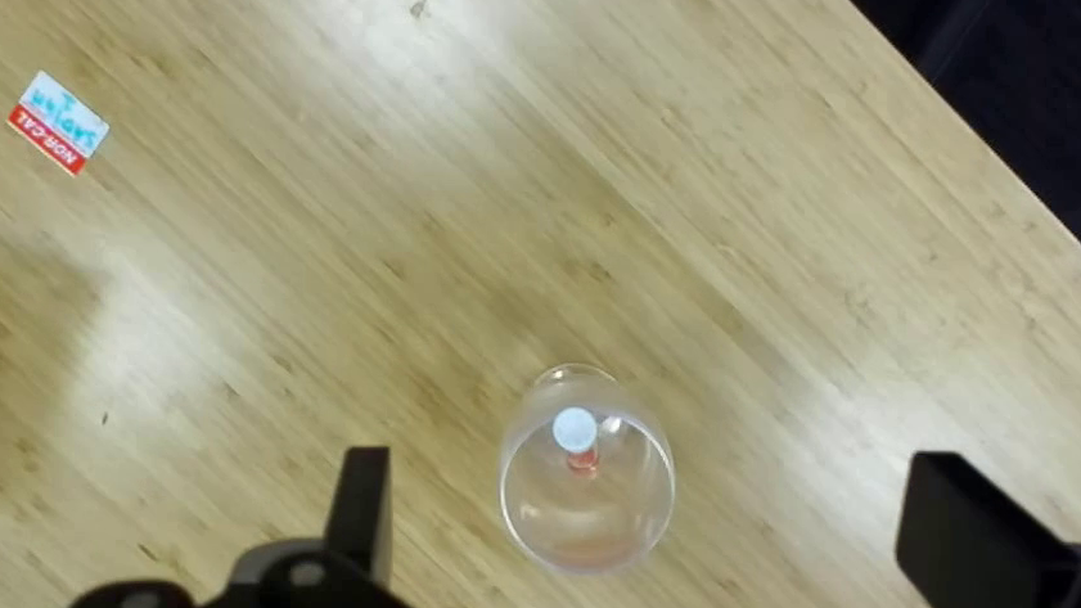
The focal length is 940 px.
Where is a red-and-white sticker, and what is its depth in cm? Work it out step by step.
Pixel: (61, 125)
Opposite edges: (23, 95), (92, 152)
Size in pixels = √((92 − 23)² + (152 − 95)²) = 89 px
Actual size ≈ 5.0 cm
Distance = focal length × actual size ÷ size in pixels = 940 × 5.0 ÷ 89 = 52.8 cm
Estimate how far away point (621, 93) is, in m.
0.520
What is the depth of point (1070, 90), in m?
1.215
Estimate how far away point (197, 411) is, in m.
0.578
